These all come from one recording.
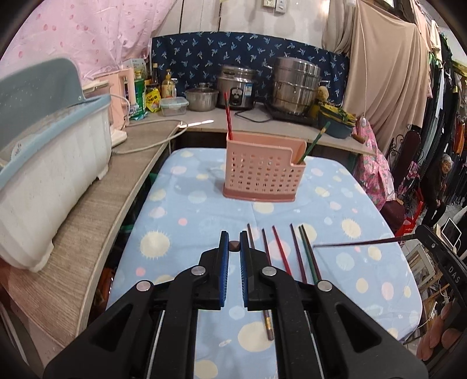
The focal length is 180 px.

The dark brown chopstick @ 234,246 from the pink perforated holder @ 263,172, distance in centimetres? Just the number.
28

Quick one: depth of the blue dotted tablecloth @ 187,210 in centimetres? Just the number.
39

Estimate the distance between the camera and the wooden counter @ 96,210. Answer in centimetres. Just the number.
27

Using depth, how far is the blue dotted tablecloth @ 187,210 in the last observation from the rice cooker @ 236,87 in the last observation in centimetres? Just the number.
78

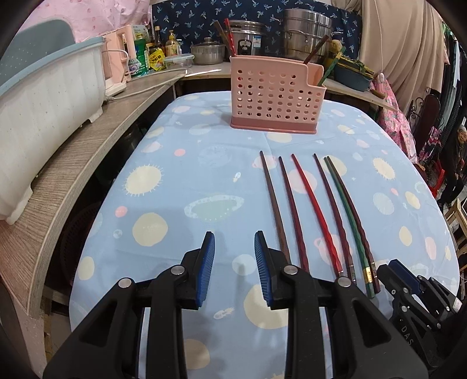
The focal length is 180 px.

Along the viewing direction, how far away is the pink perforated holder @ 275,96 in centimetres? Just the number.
29

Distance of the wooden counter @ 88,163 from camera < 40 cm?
yes

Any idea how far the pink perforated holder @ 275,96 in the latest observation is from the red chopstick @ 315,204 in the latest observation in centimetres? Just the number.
21

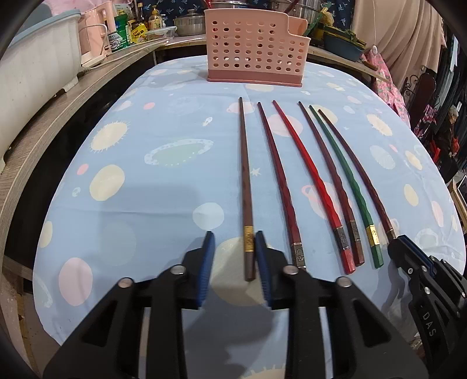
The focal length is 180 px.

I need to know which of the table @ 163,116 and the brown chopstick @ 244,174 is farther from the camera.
table

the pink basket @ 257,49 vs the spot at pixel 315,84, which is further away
spot at pixel 315,84

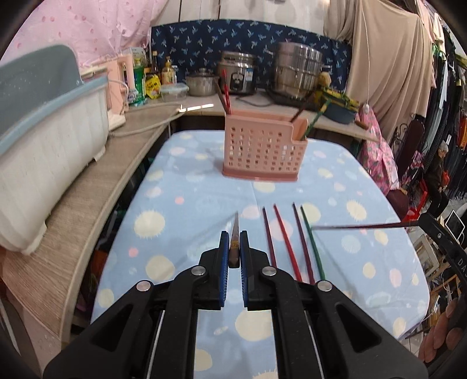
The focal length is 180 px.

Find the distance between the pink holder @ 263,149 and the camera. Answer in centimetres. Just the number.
37

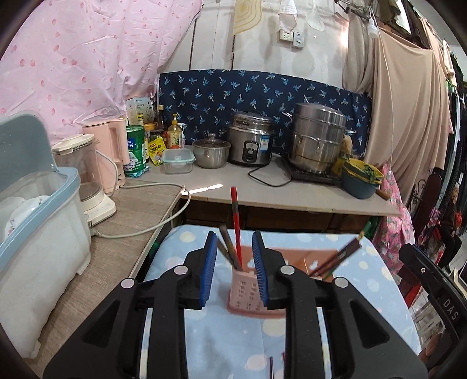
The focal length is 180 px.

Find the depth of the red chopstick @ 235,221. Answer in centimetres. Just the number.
27

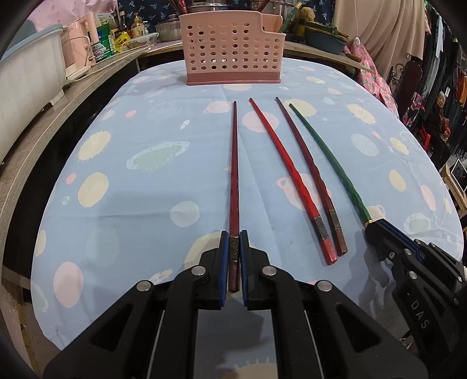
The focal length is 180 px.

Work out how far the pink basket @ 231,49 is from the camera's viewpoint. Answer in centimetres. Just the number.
24

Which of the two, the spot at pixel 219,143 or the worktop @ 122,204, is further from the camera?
spot at pixel 219,143

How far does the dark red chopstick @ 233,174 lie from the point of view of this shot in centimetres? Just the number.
16

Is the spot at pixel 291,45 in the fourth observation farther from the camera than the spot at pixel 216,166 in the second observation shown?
yes

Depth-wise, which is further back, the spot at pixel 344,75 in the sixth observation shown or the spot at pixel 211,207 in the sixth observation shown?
spot at pixel 344,75 in the sixth observation shown

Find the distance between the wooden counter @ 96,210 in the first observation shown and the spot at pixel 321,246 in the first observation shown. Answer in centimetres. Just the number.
47

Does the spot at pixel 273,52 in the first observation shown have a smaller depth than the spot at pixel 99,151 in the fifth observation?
no

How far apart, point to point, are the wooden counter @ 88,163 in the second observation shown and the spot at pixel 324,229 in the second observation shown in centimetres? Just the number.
32

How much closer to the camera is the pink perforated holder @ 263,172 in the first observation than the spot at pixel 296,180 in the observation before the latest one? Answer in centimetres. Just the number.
43

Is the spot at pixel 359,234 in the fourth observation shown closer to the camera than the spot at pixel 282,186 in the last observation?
no

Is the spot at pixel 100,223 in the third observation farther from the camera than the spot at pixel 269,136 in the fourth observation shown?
no

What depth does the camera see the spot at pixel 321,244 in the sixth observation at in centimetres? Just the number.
12

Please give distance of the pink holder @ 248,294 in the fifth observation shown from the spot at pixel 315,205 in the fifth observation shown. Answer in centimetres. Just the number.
49

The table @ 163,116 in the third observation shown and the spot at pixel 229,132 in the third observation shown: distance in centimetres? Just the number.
10

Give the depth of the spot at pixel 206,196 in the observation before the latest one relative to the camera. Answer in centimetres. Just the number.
63

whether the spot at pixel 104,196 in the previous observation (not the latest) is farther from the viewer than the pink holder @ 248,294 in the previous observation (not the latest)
yes

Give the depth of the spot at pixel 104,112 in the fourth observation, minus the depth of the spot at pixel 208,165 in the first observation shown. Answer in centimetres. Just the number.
-25

